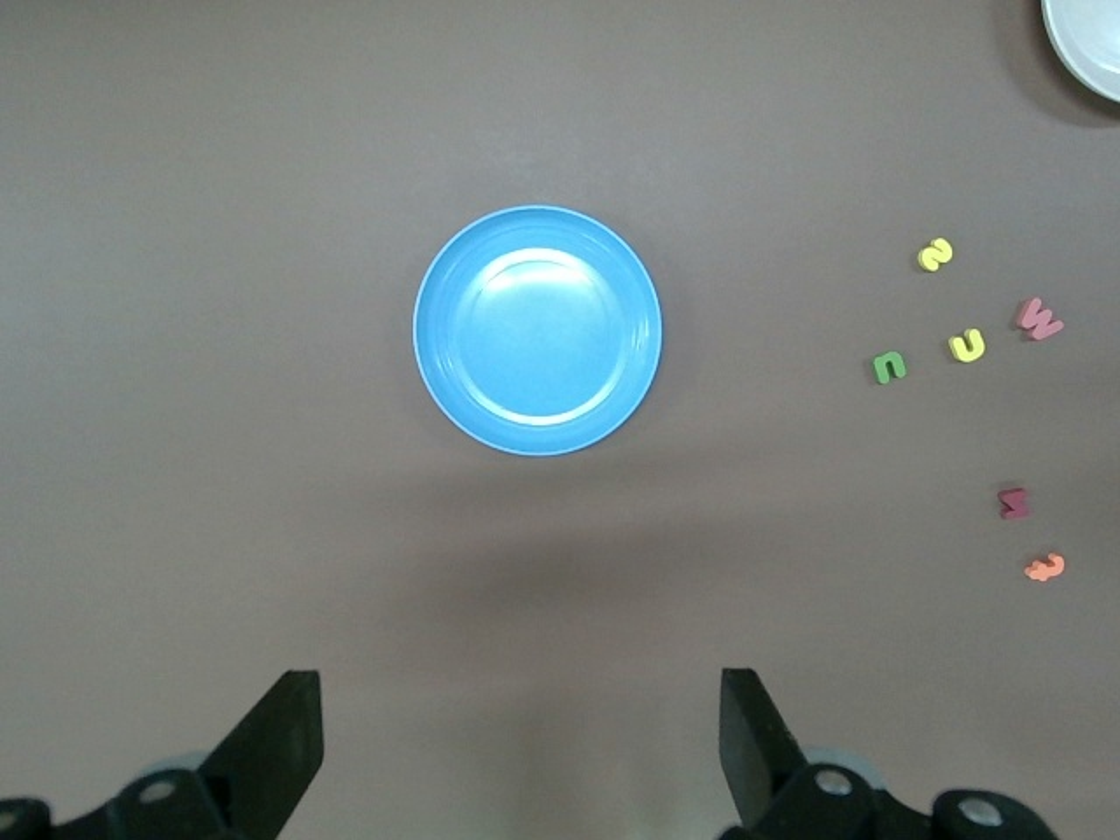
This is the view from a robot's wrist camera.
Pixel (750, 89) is 0.0 in above the table.
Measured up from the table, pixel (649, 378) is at 0.8 in.
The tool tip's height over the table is 16.4 in.
